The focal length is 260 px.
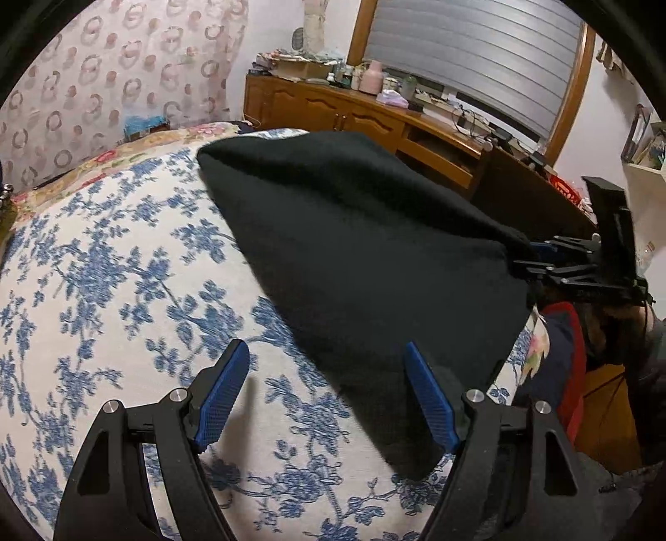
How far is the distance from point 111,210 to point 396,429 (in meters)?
0.299

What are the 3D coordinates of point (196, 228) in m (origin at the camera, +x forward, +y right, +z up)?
(0.188, -0.106, 0.042)

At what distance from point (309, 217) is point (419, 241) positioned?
0.299 feet

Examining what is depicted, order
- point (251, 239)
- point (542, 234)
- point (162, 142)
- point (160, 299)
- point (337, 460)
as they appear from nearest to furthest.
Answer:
point (337, 460)
point (160, 299)
point (251, 239)
point (542, 234)
point (162, 142)

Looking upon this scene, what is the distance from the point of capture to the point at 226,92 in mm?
1489

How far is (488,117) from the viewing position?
101.8 centimetres

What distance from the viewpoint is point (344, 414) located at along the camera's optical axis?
4.82 inches

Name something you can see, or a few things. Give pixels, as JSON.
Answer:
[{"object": "white bedspread", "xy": [104, 271]}]

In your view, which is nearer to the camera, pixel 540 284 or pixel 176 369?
pixel 176 369

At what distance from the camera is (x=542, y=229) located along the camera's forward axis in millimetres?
517

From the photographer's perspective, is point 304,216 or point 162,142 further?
point 162,142

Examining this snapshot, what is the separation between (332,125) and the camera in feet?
4.014

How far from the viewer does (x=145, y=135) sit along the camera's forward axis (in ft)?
3.630

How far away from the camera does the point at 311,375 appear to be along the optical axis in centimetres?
13.3

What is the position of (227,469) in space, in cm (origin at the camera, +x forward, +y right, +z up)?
(9.1, -4.7, -8.8)

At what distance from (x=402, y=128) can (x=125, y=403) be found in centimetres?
124.7

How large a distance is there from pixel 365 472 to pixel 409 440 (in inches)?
1.11

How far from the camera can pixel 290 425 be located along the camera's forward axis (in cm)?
11.3
